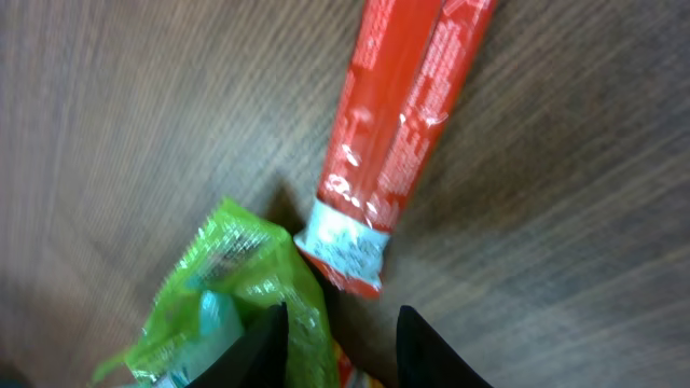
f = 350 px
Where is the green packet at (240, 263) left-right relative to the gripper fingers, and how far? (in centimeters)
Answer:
Left 3.8 centimetres.
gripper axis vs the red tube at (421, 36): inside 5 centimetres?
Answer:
Nope.
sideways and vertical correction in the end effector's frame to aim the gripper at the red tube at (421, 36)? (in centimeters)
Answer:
Right 1.8 centimetres, up 7.1 centimetres.
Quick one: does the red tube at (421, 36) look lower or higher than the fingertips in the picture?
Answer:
Higher.
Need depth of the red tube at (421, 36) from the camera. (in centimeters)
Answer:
About 8.0 centimetres.
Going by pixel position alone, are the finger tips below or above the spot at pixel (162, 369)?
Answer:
Above.
